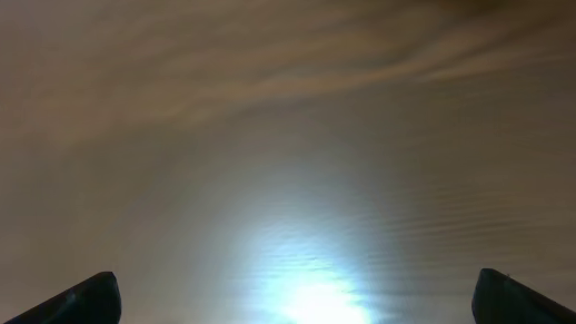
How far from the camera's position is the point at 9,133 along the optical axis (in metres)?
0.338

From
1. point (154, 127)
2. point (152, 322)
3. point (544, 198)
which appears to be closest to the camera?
point (544, 198)

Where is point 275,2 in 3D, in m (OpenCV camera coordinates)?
(-0.010, -0.121, 0.276)

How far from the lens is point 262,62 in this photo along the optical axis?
0.931 feet

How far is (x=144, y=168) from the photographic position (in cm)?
31.5

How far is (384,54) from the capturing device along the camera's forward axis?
0.265 m

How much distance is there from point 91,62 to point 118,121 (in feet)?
0.181

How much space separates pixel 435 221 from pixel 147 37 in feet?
0.897

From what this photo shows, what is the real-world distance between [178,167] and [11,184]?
0.574 ft

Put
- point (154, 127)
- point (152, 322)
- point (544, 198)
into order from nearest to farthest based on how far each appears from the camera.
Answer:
point (544, 198) → point (154, 127) → point (152, 322)

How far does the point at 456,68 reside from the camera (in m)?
0.257

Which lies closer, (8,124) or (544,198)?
(544,198)

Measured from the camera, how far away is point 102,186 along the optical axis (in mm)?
325

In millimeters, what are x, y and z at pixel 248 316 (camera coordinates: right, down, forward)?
(-34, 135, 312)

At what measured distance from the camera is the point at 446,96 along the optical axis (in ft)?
0.853

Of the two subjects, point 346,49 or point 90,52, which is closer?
point 346,49

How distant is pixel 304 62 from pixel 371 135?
7.6cm

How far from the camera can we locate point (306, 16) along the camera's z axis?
10.75 inches

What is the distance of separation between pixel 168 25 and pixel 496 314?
0.975 feet

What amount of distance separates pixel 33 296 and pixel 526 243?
44.5 centimetres

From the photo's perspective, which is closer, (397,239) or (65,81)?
(397,239)

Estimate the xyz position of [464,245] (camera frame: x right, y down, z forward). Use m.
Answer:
(0.134, 0.063, 0.270)

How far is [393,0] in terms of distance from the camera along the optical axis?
0.852 ft
